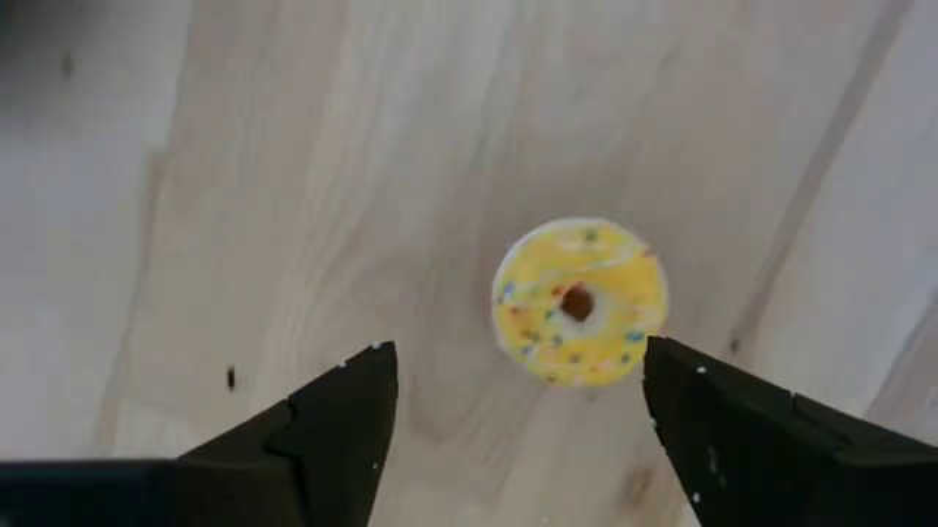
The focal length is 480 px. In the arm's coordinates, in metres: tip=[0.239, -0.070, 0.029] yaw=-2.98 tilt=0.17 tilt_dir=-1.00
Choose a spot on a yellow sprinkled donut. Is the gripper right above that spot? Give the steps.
Yellow sprinkled donut: pixel (581, 284)
Going straight down, the gripper lands at: (515, 317)
Offset right in the image: about 0.018 m
Offset up in the image: about 0.010 m
Image right, in the arm's axes = (cos(yaw), sin(yaw)) = (cos(-2.98), sin(-2.98)) = (-0.987, -0.161)
Image up, in the arm's axes = (-sin(yaw), cos(yaw)) = (0.161, -0.987)
Move = offset right * image right + offset up * image up = 0.018 * (-0.987, -0.161) + 0.010 * (0.161, -0.987) = (-0.016, -0.013) m
New position = tip + move = (0.239, -0.070) + (-0.016, -0.013) = (0.223, -0.083) m
Length of the move = sqrt((-0.016)^2 + (-0.013)^2) = 0.021 m
Lined up (within 0.02 m)? 0.021 >= 0.02, so no
